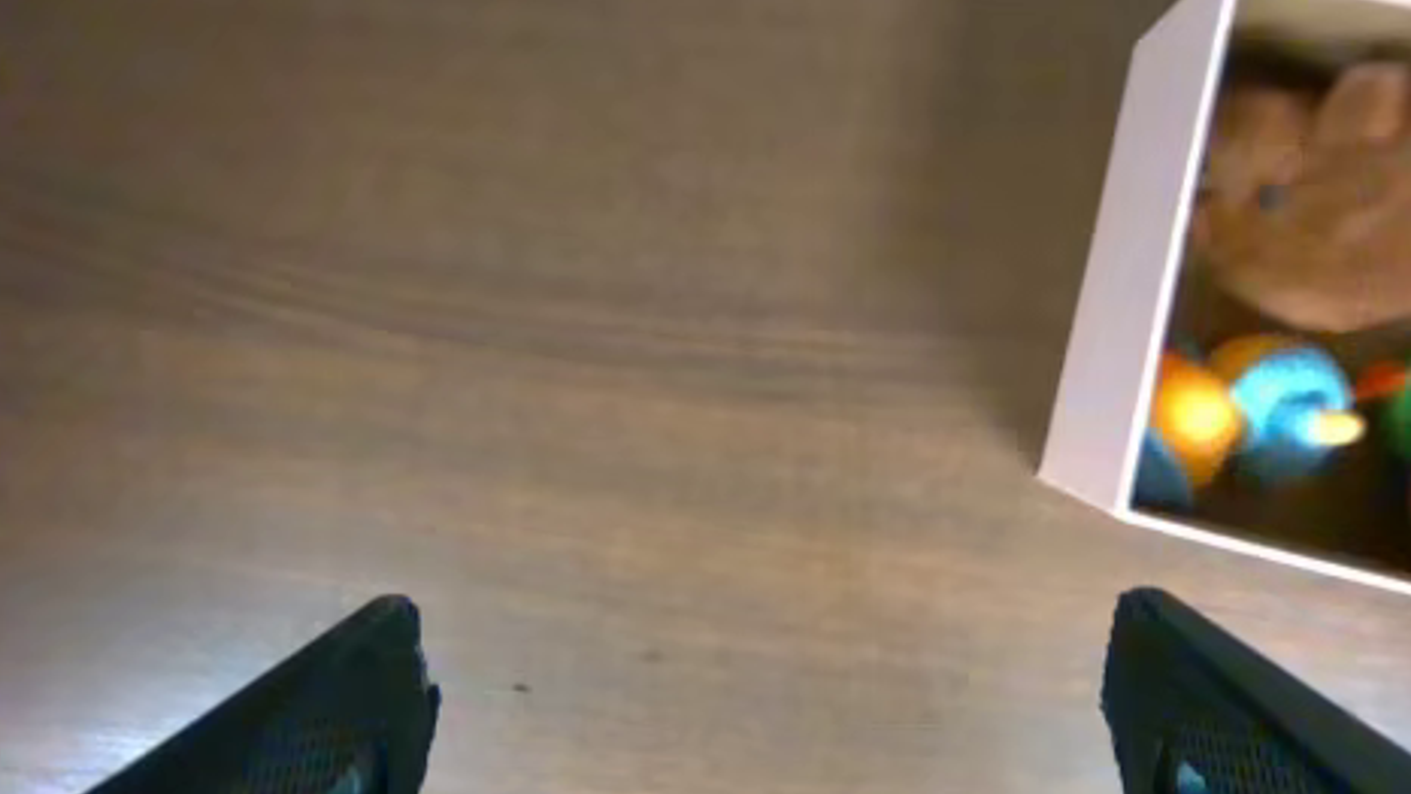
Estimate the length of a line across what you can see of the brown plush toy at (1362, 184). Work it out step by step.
Physical size ~ 9.4 cm
Edges: (1334, 331), (1387, 61)
Size in the image = sqrt((1387 - 1334)**2 + (331 - 61)**2) = 275 px
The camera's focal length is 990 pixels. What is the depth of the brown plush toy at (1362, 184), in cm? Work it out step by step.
Distance = focal length * physical size / size in the image = 990 * 9.4 / 275 = 33.8 cm
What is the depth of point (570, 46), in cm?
42.1
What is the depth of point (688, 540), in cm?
40.1
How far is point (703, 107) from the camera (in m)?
0.42
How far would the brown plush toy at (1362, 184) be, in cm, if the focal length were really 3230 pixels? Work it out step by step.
Distance = focal length * physical size / size in the image = 3230 * 9.4 / 275 = 110.4 cm
